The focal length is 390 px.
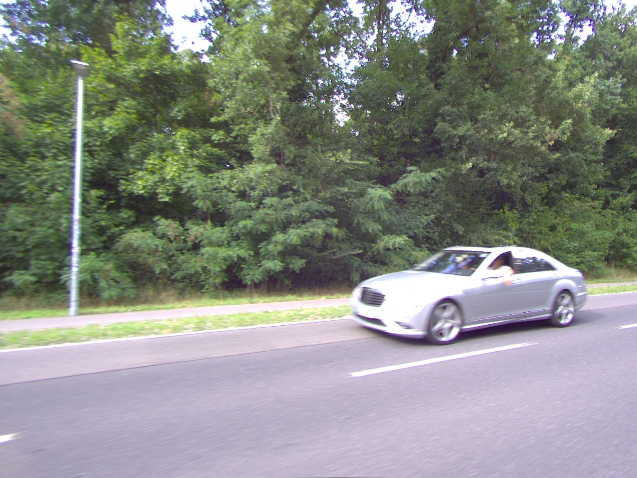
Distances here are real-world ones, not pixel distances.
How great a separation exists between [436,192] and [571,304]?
1019 centimetres

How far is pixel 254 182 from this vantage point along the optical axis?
523 inches

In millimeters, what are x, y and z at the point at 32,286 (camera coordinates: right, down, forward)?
(-7719, 1248, 11140)

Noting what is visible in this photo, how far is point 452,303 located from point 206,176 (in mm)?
9973

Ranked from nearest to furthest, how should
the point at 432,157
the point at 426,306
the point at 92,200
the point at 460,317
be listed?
the point at 460,317
the point at 426,306
the point at 92,200
the point at 432,157

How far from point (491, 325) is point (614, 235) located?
22398mm

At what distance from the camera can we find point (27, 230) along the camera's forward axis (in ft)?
41.7

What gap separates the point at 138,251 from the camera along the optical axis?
12.9 metres

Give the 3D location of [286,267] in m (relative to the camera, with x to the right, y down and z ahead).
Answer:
(-1.19, 1.03, 14.61)

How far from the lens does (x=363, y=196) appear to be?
44.6 ft

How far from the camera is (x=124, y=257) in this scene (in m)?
12.5

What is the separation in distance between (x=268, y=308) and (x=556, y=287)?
610 cm

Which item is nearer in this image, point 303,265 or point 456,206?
point 303,265

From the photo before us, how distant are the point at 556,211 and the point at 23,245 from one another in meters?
25.9

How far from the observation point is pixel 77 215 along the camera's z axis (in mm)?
10915

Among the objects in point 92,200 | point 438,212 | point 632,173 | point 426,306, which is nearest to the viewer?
point 426,306

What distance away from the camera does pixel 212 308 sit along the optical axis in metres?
9.58

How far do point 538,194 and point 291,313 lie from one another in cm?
2221

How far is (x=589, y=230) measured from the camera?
20121mm

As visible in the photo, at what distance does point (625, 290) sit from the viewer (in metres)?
12.7

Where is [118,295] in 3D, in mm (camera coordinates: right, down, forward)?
(-5732, 1555, 11686)

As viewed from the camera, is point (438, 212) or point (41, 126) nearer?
point (41, 126)

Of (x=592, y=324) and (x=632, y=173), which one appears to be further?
(x=632, y=173)
